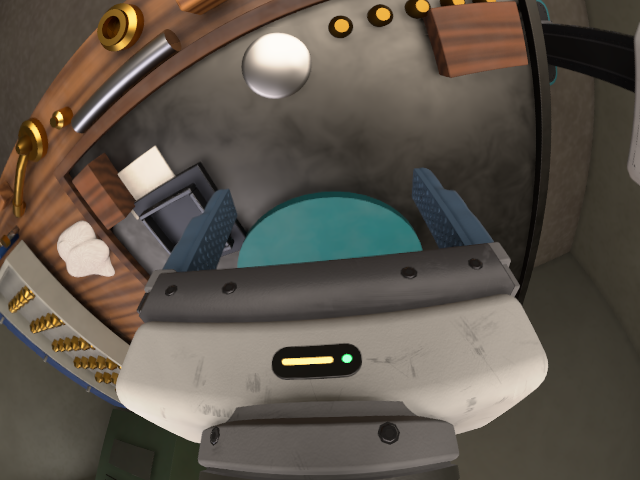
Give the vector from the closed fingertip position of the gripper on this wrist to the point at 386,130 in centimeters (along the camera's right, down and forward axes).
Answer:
(8.9, -11.9, 18.2)

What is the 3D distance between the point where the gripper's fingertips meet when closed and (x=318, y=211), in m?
0.233

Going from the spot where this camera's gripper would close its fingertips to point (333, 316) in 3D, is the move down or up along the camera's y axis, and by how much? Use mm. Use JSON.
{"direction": "down", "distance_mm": 48}

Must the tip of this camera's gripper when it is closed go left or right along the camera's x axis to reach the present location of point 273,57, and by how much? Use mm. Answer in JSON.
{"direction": "left", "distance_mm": 56}

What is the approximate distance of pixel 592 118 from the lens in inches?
37.74

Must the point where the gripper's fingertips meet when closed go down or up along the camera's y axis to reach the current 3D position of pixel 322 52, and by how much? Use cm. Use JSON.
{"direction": "up", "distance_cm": 19.8}

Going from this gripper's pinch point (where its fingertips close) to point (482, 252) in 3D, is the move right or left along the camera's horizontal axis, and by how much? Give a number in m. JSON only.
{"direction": "right", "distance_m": 0.048}

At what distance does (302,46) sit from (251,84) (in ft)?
0.255

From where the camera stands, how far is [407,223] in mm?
416

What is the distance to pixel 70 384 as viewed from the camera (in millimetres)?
1482

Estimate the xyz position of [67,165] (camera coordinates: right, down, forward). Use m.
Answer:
(-0.445, -0.131, 0.323)

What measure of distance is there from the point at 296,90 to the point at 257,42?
7.9cm

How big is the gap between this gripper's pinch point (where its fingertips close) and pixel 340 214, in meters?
0.238

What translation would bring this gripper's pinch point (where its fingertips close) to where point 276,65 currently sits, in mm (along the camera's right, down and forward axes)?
(-53, -179, 117)

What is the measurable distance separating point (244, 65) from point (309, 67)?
7.9cm

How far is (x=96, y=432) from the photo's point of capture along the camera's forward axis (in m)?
1.484

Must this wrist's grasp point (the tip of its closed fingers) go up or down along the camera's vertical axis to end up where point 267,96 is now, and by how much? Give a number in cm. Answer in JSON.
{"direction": "up", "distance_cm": 14.9}

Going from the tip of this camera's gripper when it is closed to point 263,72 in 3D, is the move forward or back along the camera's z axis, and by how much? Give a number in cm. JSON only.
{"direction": "forward", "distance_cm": 12.2}

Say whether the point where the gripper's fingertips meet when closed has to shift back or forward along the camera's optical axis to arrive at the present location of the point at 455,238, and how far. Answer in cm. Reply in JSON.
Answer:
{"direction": "back", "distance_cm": 5.8}

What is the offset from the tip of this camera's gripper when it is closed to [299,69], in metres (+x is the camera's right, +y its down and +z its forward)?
(-0.026, -0.174, 0.122)
